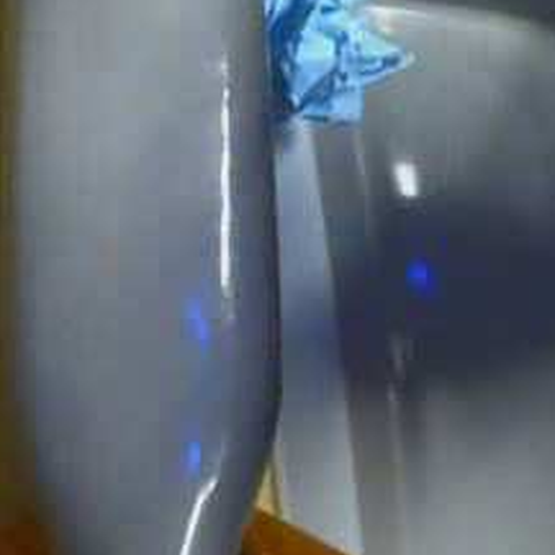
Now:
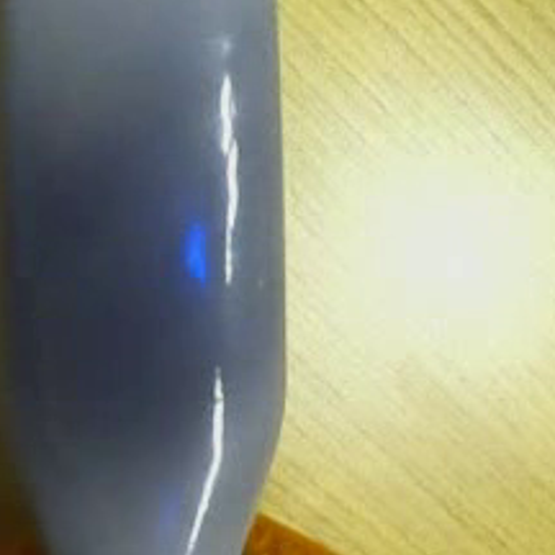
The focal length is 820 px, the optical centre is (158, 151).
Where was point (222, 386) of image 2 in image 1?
moved
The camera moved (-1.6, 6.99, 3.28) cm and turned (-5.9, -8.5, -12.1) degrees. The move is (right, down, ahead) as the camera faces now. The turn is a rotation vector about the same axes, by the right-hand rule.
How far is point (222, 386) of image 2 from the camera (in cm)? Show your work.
Match in image 1: it moved, so can't triangulate
Depth by eye ≈ 9.6 cm
